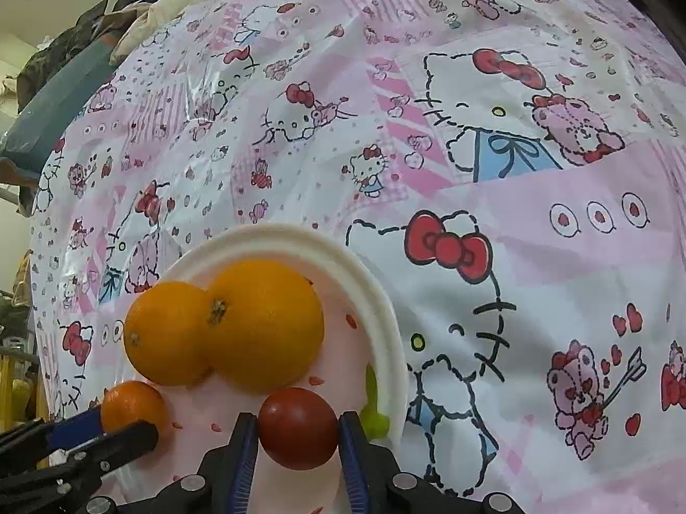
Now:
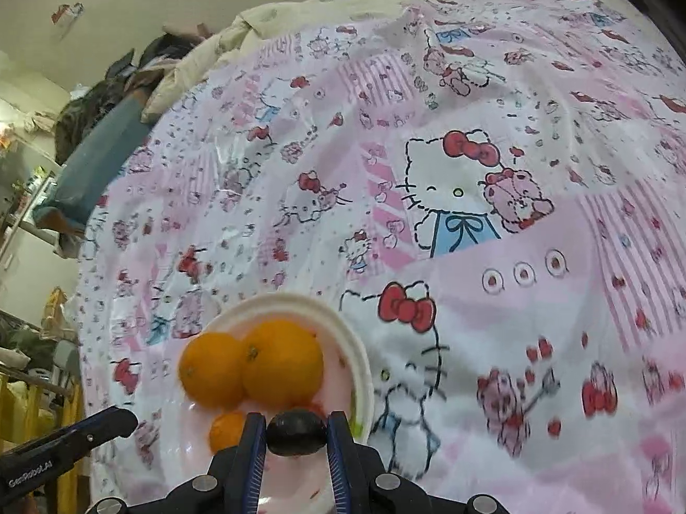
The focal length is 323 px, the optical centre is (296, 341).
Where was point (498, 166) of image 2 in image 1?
[546, 90]
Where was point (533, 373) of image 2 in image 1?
[620, 351]
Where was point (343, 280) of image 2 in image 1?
[350, 208]
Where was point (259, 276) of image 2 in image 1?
[232, 207]
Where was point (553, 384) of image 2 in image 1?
[639, 368]
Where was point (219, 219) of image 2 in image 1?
[186, 149]
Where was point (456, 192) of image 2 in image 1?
[495, 111]
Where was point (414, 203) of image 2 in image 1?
[441, 119]
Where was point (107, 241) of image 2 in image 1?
[62, 188]
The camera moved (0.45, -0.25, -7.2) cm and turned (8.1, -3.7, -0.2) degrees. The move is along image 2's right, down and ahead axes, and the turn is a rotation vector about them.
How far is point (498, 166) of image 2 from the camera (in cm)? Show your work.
Same point in image 1: (546, 90)
Lens distortion: too large to triangulate
Depth ~ 18.5 cm
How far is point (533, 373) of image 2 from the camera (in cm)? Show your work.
Same point in image 1: (620, 351)
Lens distortion: too large to triangulate
Depth ~ 14.1 cm
